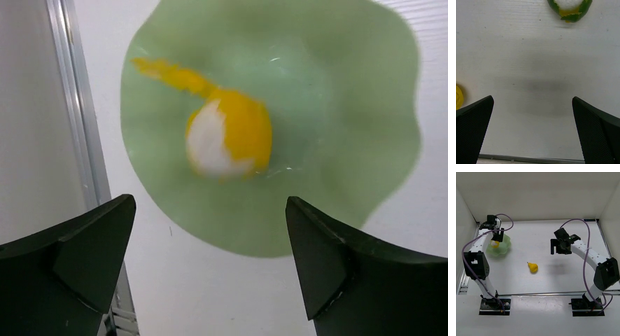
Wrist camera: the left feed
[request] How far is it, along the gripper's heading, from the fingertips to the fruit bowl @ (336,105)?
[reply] 10.7 cm
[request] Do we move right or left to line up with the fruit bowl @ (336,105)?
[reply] right
